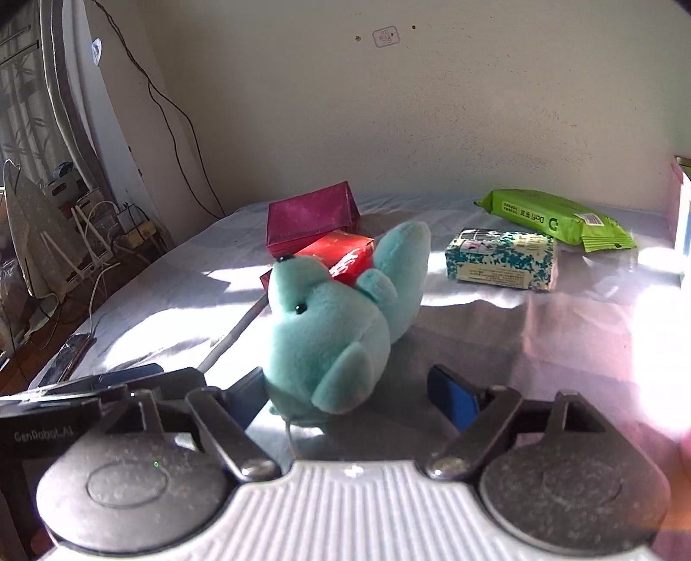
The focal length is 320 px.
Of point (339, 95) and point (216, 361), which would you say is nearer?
point (216, 361)

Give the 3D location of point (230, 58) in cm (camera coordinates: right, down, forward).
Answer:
(-21.7, -42.1, 42.3)

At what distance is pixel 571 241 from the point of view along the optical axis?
18.7cm

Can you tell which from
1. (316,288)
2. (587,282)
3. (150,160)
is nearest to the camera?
(316,288)

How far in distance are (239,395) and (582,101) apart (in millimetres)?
374

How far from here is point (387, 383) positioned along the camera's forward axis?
167 mm

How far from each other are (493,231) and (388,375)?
138mm

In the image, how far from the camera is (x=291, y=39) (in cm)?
34.8

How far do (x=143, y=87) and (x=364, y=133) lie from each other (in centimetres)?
58.3

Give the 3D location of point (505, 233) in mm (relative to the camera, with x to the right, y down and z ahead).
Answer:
(113, -46, 217)

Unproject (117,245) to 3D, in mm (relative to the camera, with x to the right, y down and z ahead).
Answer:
(-561, -120, 607)

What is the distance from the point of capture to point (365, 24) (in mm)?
288

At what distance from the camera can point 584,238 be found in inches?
6.72

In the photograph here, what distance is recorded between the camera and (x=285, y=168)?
53.2 centimetres

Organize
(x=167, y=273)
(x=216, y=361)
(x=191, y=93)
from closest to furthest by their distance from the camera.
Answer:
(x=216, y=361) < (x=167, y=273) < (x=191, y=93)

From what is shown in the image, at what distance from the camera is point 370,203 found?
418mm

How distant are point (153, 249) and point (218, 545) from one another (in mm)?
771

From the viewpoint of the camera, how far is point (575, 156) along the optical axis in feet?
0.848

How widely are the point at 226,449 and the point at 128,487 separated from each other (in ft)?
0.082

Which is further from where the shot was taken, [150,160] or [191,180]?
[191,180]

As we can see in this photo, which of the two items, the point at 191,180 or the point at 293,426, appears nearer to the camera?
the point at 293,426

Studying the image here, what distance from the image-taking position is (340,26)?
0.996 ft

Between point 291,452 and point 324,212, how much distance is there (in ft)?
0.837
